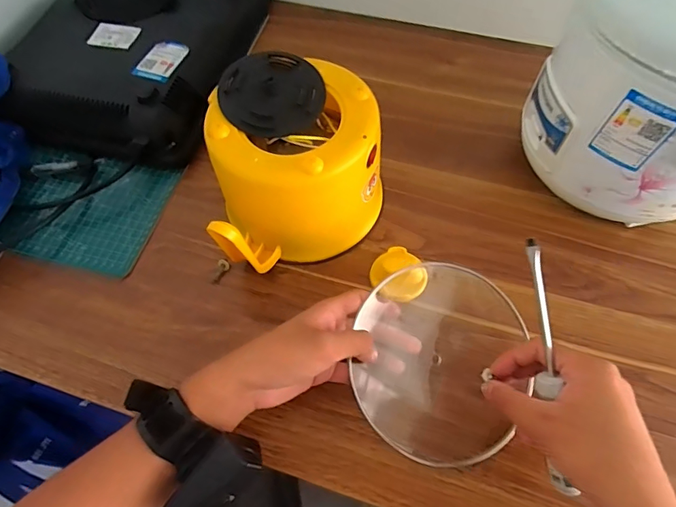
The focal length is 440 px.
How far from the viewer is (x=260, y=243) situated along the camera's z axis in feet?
1.45

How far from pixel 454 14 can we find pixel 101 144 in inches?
20.97

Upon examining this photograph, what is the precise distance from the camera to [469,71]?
59.0 cm

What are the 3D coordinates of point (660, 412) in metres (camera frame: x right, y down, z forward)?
(0.267, 0.132, 0.363)

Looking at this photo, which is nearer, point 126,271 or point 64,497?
point 64,497

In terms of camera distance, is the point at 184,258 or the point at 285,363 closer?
the point at 285,363

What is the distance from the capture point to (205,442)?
0.31 metres

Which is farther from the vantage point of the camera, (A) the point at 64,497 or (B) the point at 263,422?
(B) the point at 263,422

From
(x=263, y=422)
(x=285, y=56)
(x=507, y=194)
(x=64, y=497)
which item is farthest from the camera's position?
(x=507, y=194)

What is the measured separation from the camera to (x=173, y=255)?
18.09 inches

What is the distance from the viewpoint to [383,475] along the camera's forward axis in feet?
1.15

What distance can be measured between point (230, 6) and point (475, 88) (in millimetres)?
354

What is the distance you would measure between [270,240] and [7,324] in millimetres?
268

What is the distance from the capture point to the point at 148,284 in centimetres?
44.0

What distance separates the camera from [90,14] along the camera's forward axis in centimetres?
57.9

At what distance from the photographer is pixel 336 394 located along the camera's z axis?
0.38m

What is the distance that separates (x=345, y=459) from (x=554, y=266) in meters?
0.27

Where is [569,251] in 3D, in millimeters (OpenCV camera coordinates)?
(234, -2, 444)

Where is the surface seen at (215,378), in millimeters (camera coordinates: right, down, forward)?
(-89, 91, 320)

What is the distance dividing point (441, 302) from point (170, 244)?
28.7 centimetres

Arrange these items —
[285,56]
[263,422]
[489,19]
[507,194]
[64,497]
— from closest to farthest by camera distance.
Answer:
[64,497] < [263,422] < [285,56] < [507,194] < [489,19]

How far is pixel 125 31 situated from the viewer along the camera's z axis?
54.9cm

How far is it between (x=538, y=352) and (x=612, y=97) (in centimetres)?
21.3
